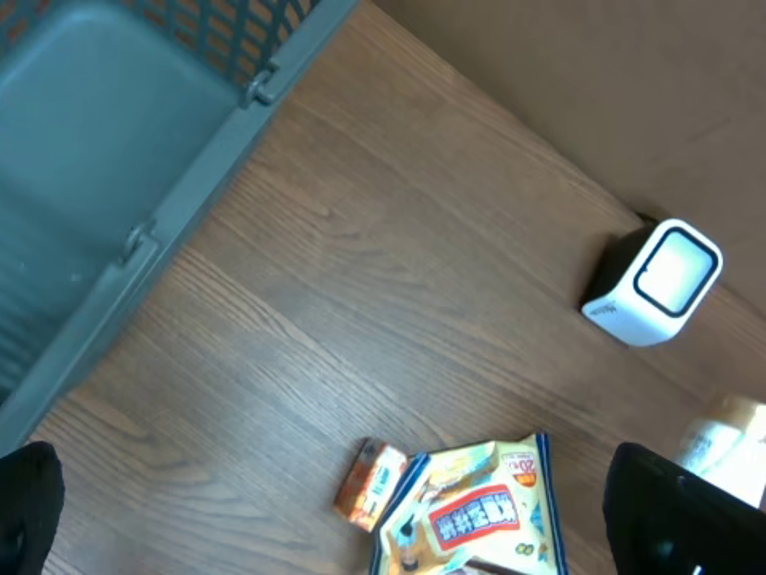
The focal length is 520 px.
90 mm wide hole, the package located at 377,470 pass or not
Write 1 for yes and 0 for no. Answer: 1
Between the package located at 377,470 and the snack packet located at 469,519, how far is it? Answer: 99 mm
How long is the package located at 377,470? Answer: 77 mm
